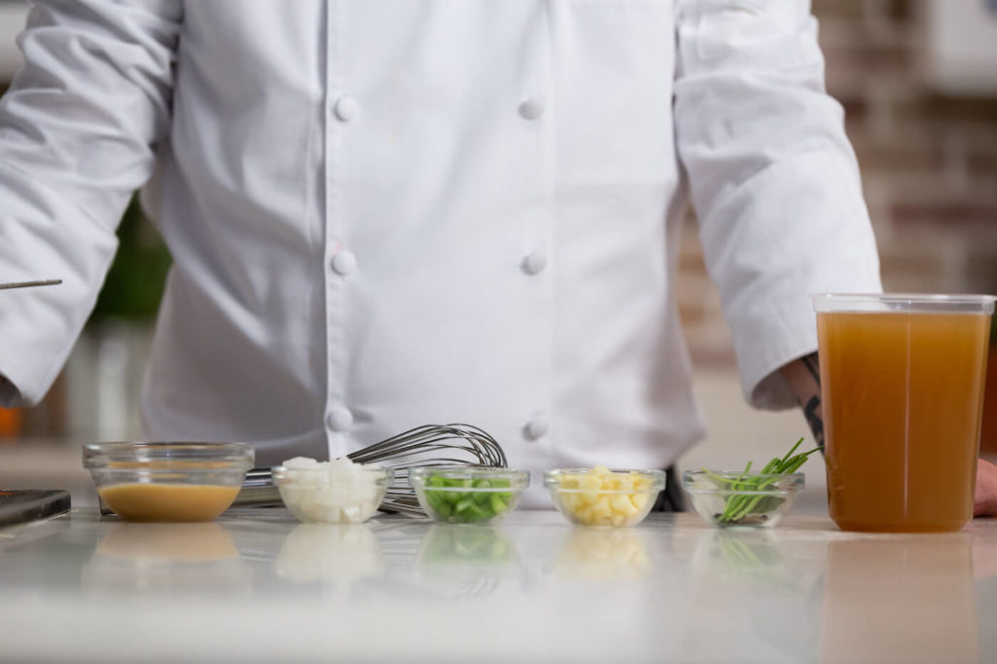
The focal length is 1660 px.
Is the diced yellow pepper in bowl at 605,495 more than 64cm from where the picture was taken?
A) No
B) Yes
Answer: B
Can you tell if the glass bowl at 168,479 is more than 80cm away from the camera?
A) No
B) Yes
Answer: B
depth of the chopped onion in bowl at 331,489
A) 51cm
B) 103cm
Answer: B
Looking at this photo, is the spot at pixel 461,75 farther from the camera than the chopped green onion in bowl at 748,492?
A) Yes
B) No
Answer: A
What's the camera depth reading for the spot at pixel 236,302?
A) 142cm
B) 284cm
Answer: A
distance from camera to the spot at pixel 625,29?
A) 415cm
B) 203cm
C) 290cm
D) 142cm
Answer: D
